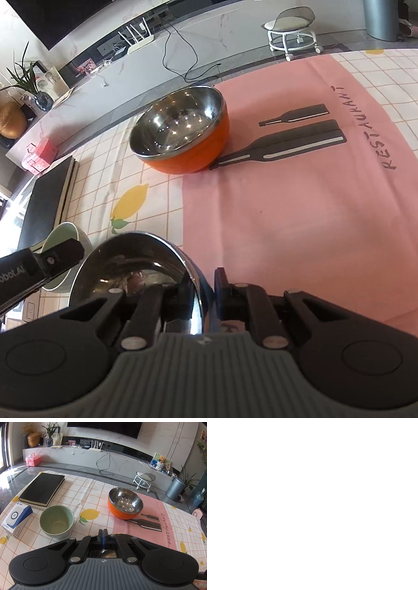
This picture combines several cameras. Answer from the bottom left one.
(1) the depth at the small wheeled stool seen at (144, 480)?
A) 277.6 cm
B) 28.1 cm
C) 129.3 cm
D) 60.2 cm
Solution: C) 129.3 cm
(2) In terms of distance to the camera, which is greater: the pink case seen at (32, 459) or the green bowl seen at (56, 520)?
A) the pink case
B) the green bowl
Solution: A) the pink case
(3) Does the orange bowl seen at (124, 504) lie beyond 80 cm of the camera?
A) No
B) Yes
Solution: A) No
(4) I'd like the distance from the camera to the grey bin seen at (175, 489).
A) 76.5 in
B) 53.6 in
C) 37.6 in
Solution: B) 53.6 in
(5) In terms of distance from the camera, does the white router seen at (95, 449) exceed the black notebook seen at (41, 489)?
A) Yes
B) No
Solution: A) Yes
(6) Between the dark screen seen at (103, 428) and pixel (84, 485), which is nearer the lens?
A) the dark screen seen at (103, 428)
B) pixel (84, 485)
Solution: B) pixel (84, 485)
